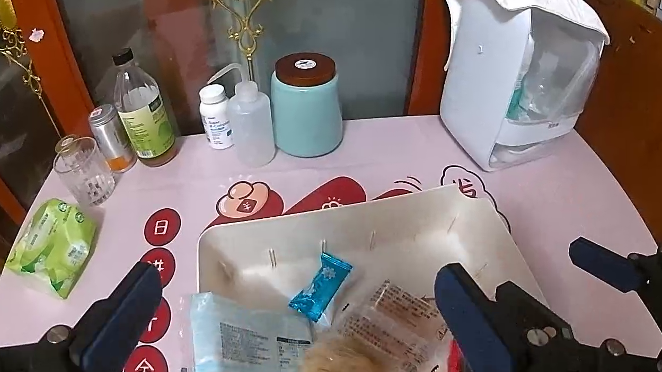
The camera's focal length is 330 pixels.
**Question:** How long is the teal jar in reality in centimeters?
**Answer:** 15.9

**Question:** width of the teal jar in centimeters?
**Answer:** 10.0

**Question:** Could you work out the distance between the teal jar at (306,105) and the small blue wrapper at (321,283) in centimeters?
**Answer:** 23.5

**Question:** How much is the distance from the pale blue packet at (244,350) to the white tray at (403,217) in centimeters?
**Answer:** 22.4

**Question:** what depth is the green tissue pack at
(in centimeters)
**Answer:** 35.0

